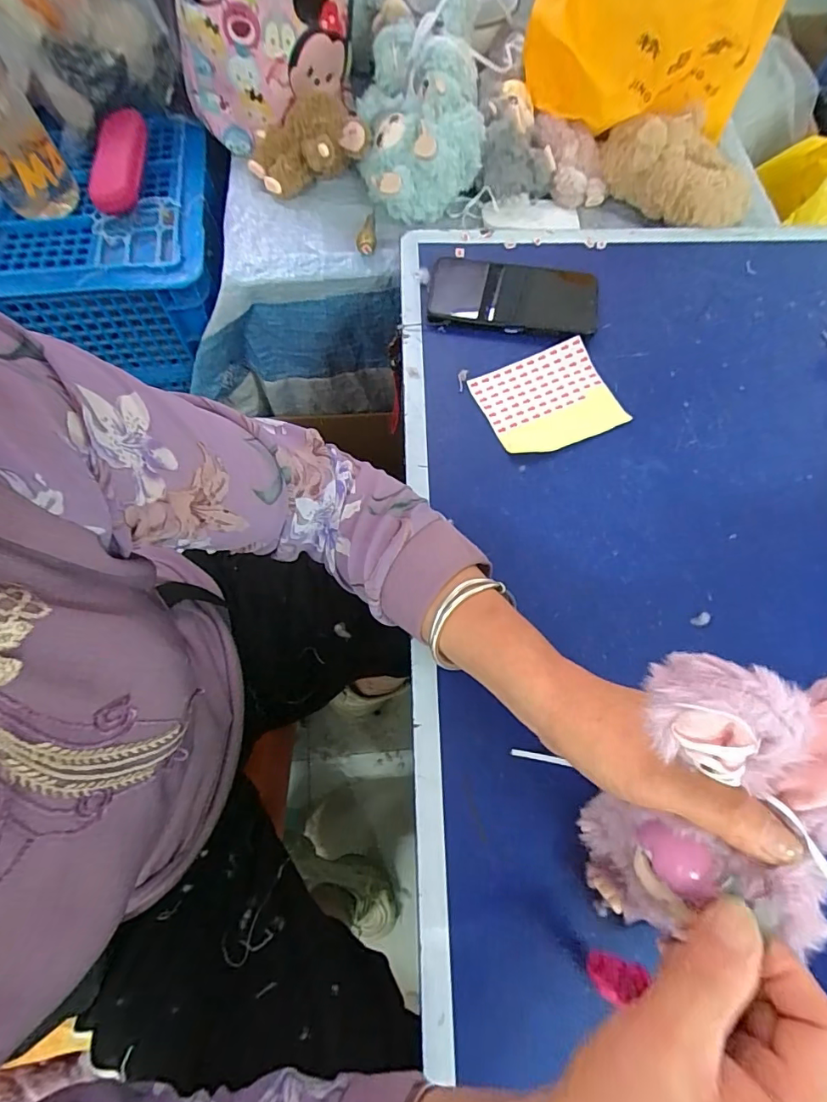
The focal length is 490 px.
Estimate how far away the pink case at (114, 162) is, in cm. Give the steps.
Edges: (130, 108), (108, 215)
Real size ≈ 12.1 cm
Size in pixels = sqrt((130 - 108)^2 + (215 - 108)^2) = 109 px
Distance from the camera = focal length * real size / size in pixels = 490 * 12.1 / 109 = 54.4 cm
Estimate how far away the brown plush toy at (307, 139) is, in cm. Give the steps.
Edges: (261, 183), (349, 110)
Real size ≈ 12.8 cm
Size in pixels = sqrt((349 - 261)^2 + (183 - 110)^2) = 114 px
Distance from the camera = focal length * real size / size in pixels = 490 * 12.8 / 114 = 55.0 cm
